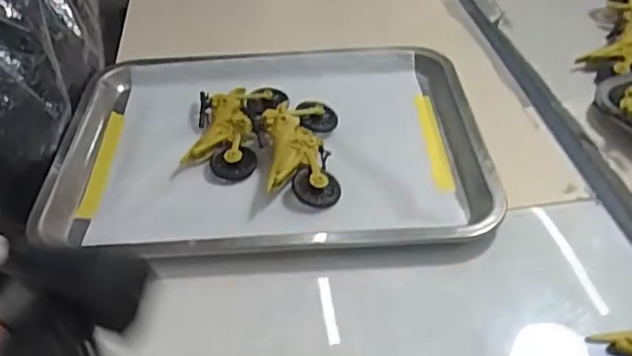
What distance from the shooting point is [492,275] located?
425 millimetres

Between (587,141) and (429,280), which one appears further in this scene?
(587,141)

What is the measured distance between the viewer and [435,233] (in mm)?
423

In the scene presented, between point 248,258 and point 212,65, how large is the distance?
0.249 meters

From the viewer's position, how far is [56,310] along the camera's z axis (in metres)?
0.227

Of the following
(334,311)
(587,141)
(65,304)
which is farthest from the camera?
(587,141)

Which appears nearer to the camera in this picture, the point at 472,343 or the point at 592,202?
the point at 472,343

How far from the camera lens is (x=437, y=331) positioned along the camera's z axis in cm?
41.6

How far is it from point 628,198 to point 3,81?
1.596 ft

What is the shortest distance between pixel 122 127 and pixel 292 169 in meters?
0.184

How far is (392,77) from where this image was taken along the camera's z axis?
584mm

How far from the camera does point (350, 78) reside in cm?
59.2

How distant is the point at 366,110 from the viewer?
1.819 ft

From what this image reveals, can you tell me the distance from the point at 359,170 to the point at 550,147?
16.6 cm

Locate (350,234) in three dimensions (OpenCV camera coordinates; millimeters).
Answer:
(24, 40, 424)

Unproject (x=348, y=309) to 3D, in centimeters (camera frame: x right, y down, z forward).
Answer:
(2.2, 9.1, 41.7)

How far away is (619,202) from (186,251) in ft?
1.103

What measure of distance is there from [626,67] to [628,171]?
143 mm

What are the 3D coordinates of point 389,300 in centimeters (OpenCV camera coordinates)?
(5.1, 8.5, 41.8)

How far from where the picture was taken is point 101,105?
0.564 metres

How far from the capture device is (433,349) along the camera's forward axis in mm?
414

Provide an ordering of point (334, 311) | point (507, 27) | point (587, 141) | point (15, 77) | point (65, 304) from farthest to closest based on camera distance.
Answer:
1. point (507, 27)
2. point (587, 141)
3. point (15, 77)
4. point (334, 311)
5. point (65, 304)

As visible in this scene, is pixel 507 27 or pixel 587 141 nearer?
pixel 587 141
